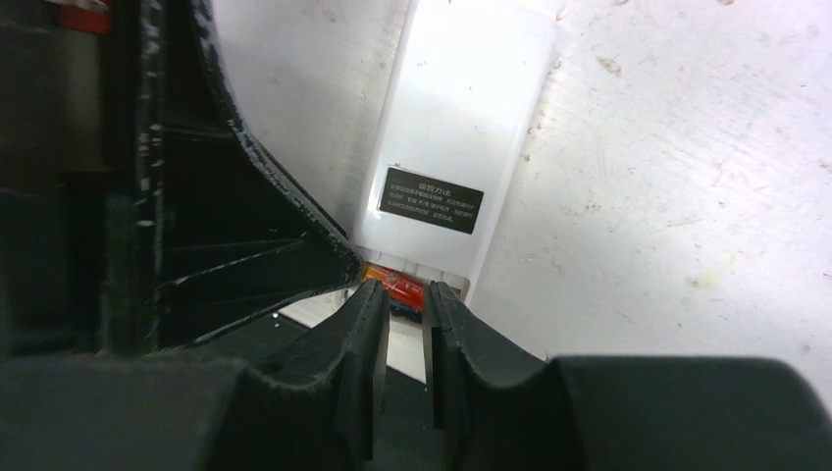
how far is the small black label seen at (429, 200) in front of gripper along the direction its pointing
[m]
0.032 m
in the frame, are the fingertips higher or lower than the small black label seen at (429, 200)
Lower
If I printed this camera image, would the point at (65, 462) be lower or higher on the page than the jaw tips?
Lower
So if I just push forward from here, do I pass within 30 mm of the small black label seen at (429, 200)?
Yes
